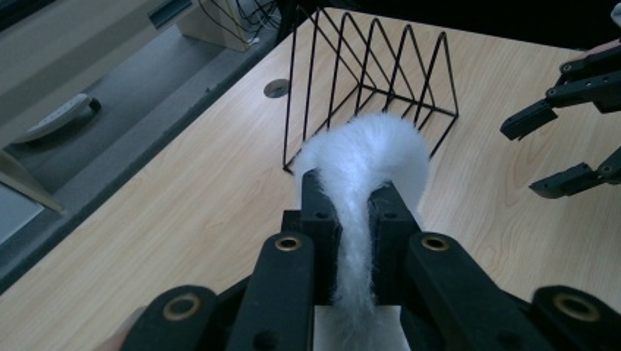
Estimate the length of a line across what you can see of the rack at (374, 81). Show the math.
Actual span ≈ 25.8 cm
Opposite edges: (289, 89), (455, 102)
Span in the image = sqrt((455 - 289)^2 + (102 - 89)^2) = 167 px
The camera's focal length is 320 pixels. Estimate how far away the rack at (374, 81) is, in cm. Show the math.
Distance from the camera = focal length * actual span / span in the image = 320 * 25.8 / 167 = 49.4 cm
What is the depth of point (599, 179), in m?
0.226
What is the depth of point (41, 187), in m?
1.398
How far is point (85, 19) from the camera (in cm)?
114.1
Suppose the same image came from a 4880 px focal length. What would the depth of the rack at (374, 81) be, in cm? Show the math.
Distance from the camera = focal length * actual span / span in the image = 4880 * 25.8 / 167 = 753.9 cm
